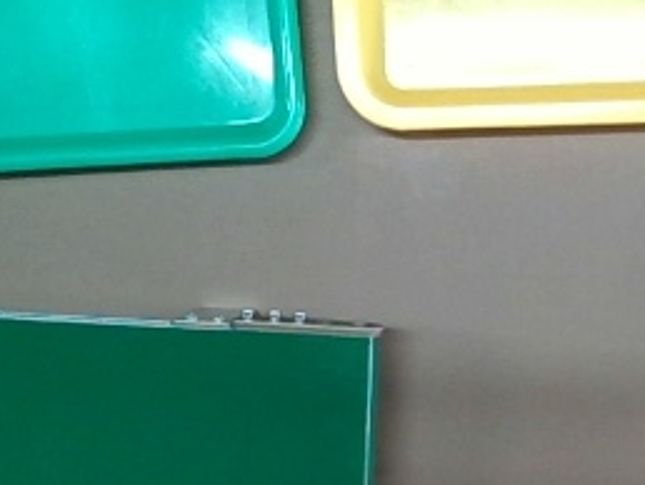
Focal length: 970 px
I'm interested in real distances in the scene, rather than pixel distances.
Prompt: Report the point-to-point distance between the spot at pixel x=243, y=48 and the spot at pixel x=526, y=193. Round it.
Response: 0.19 m.

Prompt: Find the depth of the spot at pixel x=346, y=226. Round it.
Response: 0.60 m.

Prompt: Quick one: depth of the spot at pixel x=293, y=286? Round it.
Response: 0.61 m.

